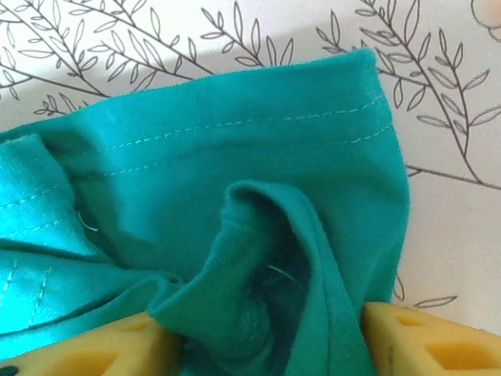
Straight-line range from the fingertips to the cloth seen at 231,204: 3.4 centimeters.
